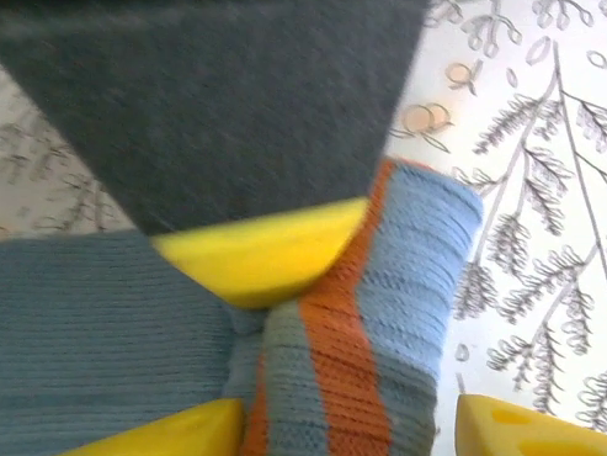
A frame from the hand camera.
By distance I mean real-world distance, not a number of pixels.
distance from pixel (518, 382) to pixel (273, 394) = 6.6 cm
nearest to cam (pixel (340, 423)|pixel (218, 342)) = pixel (340, 423)
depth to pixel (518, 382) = 11.2 cm
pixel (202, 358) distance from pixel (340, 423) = 4.8 cm
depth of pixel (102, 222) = 14.7 cm
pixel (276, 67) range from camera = 6.1 cm
